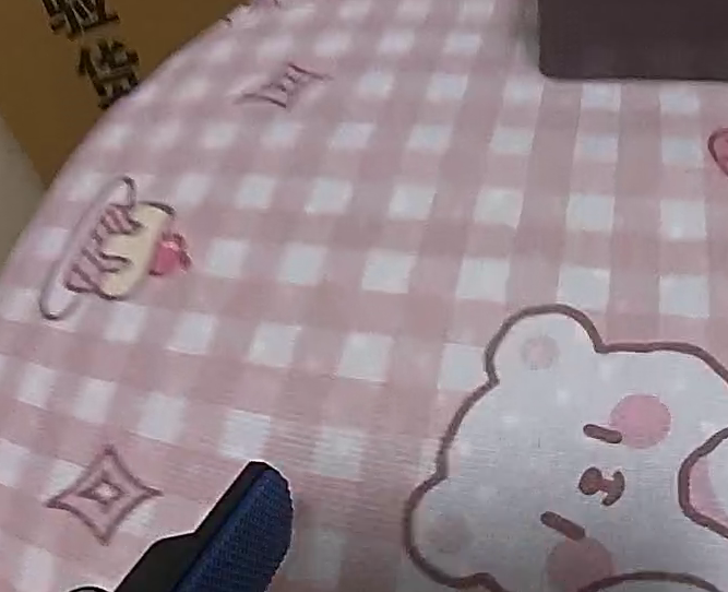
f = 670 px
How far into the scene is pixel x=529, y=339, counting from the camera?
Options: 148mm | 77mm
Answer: 148mm
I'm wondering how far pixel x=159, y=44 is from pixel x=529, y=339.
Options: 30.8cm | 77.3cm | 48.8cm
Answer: 77.3cm
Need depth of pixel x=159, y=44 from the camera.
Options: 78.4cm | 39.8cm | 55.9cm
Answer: 78.4cm
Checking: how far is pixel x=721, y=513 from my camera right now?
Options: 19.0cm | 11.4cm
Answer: 11.4cm
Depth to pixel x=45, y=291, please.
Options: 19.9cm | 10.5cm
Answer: 19.9cm
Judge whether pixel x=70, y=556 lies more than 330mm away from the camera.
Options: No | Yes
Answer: No
